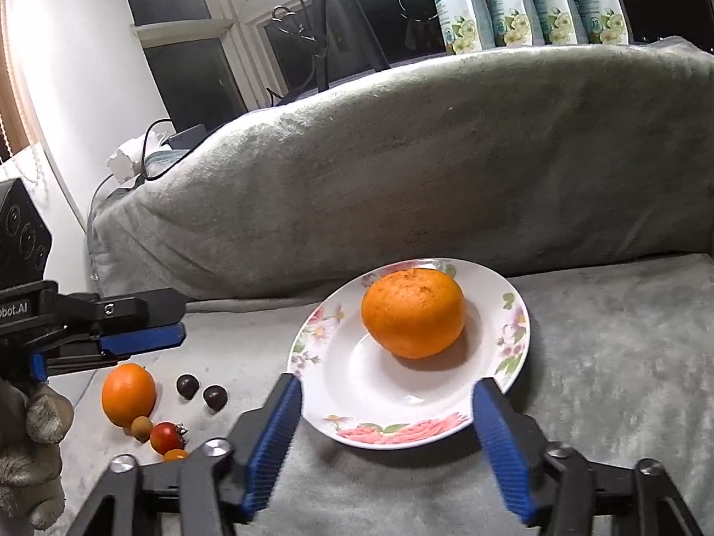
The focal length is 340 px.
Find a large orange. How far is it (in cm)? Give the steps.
Position in the image: (412, 313)
Edge pixels: (368, 332), (463, 294)
Span in pixels = √((463 − 368)² + (332 − 294)²) = 102 px
True span ≈ 7.0 cm
Distance = focal length × true span / span in pixels = 340 × 7.0 / 102 = 23.3 cm
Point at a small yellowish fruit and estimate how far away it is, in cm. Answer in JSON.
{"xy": [141, 427], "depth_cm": 25.9}
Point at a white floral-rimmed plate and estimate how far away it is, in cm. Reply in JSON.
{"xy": [514, 334], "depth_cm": 21.0}
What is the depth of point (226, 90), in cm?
83.1
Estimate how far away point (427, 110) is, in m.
0.218
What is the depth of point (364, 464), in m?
0.197
